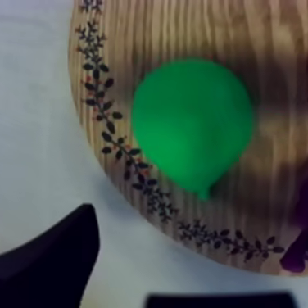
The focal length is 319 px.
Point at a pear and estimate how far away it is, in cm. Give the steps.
Position in the image: (191, 123)
Edge pixels: (141, 80), (240, 156)
Span in the image = √((240 − 141)² + (156 − 80)²) = 125 px
Real span ≈ 7.0 cm
Depth = focal length × real span ÷ span in the image = 319 × 7.0 ÷ 125 = 17.9 cm
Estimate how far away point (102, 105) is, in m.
0.225
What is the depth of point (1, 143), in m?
0.272
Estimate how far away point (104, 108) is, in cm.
22.4
